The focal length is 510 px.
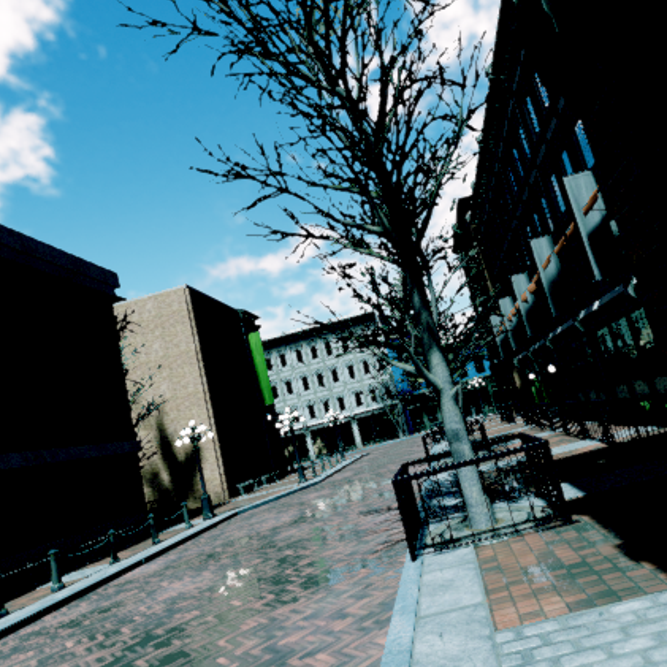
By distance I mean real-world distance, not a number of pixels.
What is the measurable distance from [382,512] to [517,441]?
26.0ft

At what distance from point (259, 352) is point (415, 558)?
3028 centimetres

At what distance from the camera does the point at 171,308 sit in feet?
95.9

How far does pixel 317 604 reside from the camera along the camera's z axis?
243 inches

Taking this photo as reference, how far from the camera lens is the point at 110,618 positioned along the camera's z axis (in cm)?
859

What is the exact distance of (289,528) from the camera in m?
12.7

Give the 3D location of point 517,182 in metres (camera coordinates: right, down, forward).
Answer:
(7.93, -6.43, 20.96)

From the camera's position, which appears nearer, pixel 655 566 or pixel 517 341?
pixel 655 566

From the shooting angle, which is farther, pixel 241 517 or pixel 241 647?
pixel 241 517

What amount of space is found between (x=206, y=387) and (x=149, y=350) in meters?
3.78

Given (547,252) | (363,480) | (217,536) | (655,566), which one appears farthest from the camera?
(363,480)

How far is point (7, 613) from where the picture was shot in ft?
35.4

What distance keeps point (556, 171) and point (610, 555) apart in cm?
1416

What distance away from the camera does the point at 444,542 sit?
665cm

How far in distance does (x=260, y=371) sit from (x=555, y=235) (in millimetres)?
22758

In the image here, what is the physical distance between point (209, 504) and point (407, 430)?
34.2 meters

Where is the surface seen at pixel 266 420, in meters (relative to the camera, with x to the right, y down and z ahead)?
(-4.44, 6.14, 36.23)

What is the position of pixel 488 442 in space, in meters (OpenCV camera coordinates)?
(2.56, 1.81, 8.03)

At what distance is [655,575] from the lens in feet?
12.7

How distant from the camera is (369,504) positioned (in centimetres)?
1294

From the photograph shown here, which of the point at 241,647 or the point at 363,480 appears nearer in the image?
the point at 241,647

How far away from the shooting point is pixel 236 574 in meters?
9.18

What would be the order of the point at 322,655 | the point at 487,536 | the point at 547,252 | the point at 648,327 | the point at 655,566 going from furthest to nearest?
the point at 547,252, the point at 648,327, the point at 487,536, the point at 322,655, the point at 655,566
